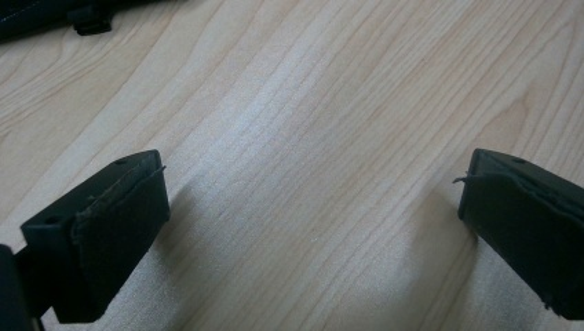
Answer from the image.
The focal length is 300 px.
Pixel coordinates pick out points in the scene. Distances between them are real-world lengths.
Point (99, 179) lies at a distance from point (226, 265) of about 43 mm.
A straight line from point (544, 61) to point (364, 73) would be 74 mm long.
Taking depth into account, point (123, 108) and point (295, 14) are 80 mm apart.
